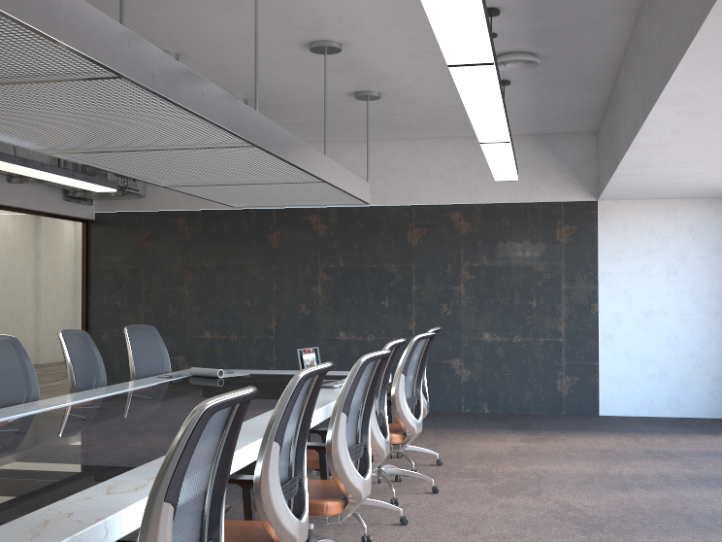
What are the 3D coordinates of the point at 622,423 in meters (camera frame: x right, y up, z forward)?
(2.89, -1.69, 9.45)

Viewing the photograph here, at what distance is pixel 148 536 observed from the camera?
7.40 ft

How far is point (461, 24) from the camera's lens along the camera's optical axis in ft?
10.7

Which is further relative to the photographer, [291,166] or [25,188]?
[25,188]

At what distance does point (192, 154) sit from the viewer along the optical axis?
5440 millimetres

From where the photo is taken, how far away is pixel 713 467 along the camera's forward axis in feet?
23.1

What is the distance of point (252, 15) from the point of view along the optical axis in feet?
19.5

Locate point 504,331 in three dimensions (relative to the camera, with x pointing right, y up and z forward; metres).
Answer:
(1.73, -0.73, 10.38)

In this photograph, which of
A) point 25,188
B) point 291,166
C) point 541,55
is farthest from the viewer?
point 25,188

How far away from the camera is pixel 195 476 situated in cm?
256

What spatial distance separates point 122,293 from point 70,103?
7.73m

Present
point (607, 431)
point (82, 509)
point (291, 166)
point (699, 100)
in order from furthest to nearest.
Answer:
1. point (607, 431)
2. point (291, 166)
3. point (699, 100)
4. point (82, 509)

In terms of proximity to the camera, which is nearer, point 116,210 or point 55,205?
point 55,205

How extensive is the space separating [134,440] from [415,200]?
7004 mm

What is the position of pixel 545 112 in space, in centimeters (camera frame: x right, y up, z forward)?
(195, 167, 907)

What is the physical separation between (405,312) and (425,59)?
422 centimetres

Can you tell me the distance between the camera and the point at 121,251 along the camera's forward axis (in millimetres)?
11433

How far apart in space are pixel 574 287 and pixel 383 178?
8.79 feet

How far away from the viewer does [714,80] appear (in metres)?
4.46

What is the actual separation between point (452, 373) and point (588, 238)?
2296 millimetres

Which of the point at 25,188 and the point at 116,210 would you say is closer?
the point at 25,188

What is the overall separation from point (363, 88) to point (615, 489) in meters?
4.17

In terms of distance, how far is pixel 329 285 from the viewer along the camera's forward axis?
1084 cm
